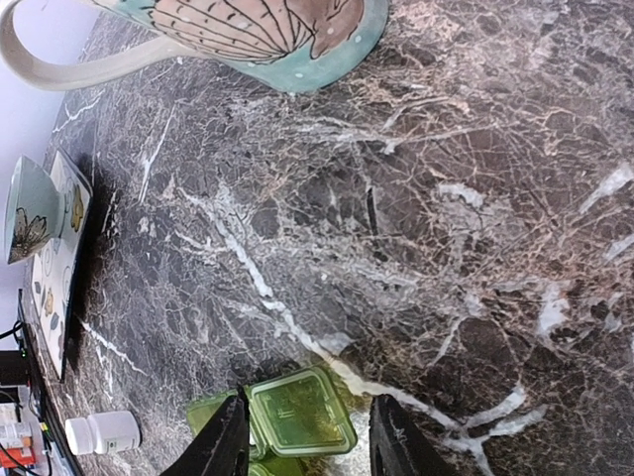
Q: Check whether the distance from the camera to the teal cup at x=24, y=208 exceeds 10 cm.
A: yes
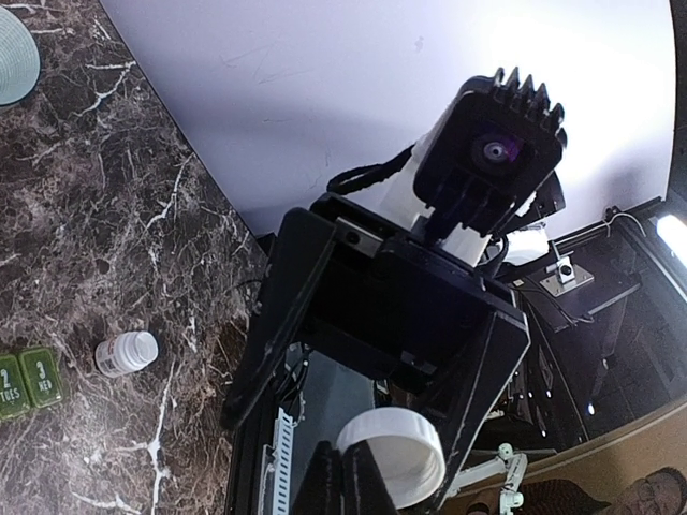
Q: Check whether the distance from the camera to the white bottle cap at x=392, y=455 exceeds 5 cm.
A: yes
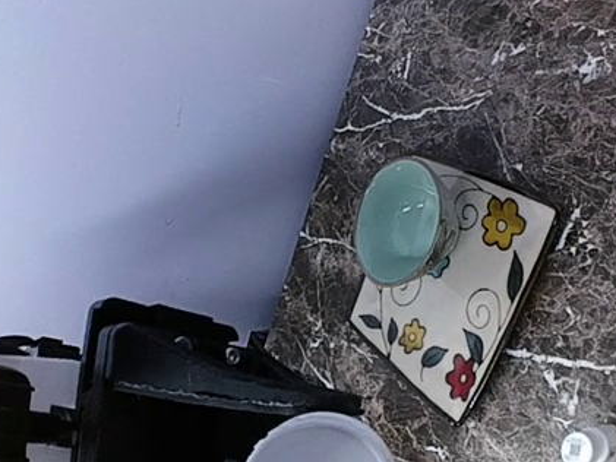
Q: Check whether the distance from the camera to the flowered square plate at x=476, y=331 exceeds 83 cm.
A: no
